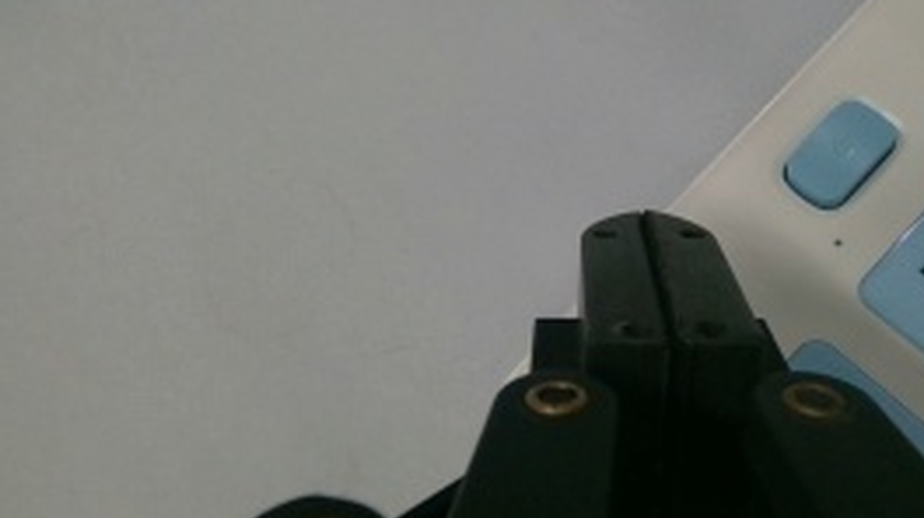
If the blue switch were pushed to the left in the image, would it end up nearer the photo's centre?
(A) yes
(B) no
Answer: A
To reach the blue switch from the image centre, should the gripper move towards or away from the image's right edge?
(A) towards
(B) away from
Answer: A
